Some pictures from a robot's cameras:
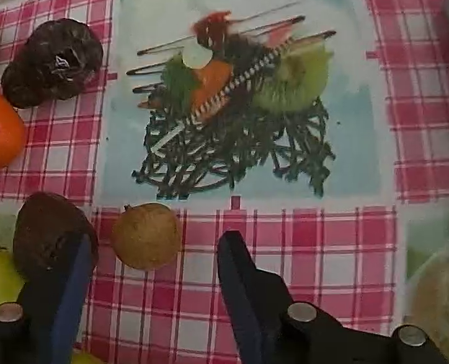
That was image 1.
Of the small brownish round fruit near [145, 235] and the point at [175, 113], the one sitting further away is the point at [175, 113].
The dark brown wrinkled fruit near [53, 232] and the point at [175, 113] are 7.0cm apart.
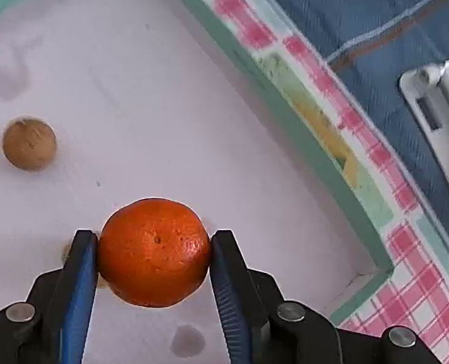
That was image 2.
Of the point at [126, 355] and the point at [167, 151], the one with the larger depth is the point at [167, 151].
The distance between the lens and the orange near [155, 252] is 10.7cm.
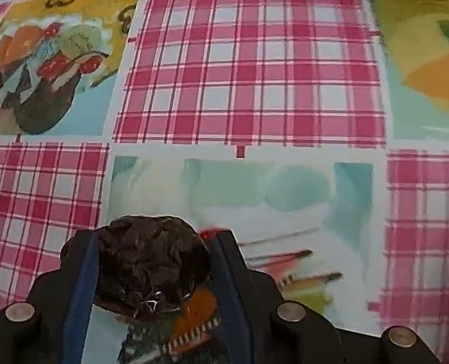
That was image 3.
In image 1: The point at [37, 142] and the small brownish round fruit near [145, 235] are 8.5cm apart.
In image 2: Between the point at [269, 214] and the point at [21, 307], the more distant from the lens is the point at [269, 214].
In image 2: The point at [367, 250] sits 16.5cm from the camera.
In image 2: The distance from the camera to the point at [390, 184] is 19.4cm.
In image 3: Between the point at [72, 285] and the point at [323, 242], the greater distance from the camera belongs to the point at [323, 242].
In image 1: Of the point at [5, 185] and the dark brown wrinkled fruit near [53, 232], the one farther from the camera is the point at [5, 185].
